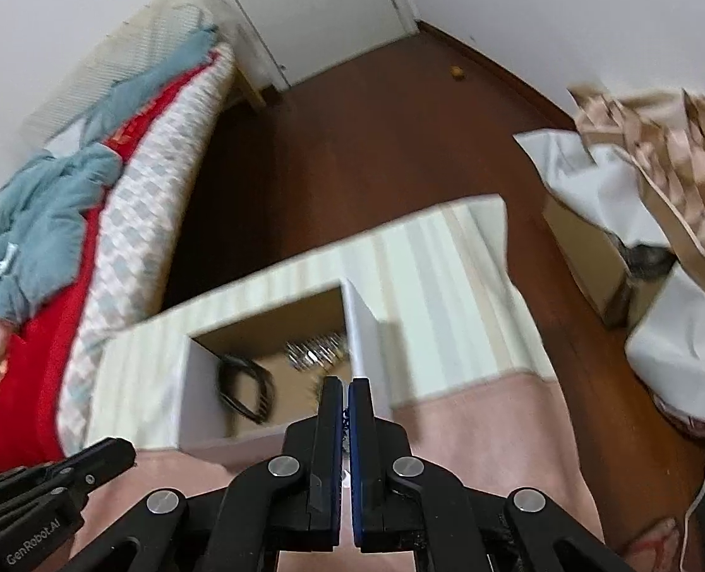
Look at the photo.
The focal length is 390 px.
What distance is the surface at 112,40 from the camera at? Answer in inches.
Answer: In this image, the depth of the surface at 112,40 is roughly 61 in.
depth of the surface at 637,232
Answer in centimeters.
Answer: The surface at 637,232 lies at roughly 55 cm from the camera.
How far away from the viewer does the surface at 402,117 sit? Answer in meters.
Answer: From the viewpoint of this photo, the surface at 402,117 is 1.43 m away.
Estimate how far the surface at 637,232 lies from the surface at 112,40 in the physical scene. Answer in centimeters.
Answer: The segment joining the surface at 112,40 and the surface at 637,232 has a length of 245 cm.
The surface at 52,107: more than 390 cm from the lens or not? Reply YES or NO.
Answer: NO
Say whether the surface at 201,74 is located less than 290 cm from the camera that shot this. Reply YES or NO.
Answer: YES
